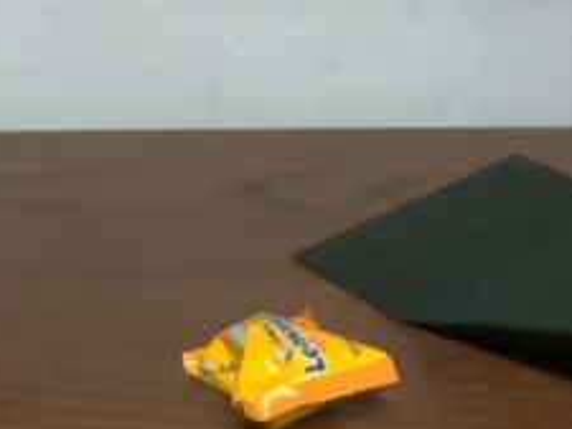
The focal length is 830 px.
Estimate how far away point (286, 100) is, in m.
0.607
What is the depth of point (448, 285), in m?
0.429
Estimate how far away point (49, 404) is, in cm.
36.7
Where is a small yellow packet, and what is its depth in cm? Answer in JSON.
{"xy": [275, 364], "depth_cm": 32.5}
